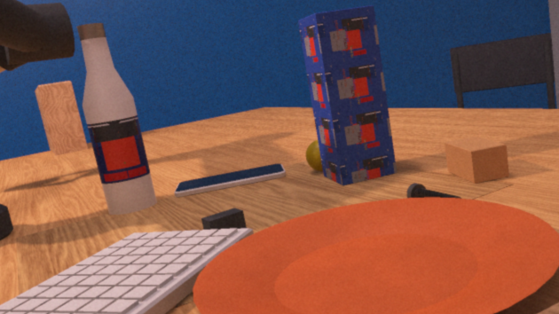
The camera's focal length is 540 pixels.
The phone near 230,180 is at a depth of 734mm.
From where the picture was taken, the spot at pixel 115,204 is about 687mm away.
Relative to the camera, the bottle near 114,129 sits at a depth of 670mm.
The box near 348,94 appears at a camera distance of 611mm.
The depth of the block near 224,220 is 517mm.
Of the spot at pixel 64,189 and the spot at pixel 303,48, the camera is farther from the spot at pixel 64,189.
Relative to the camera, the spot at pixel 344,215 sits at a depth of 461mm.
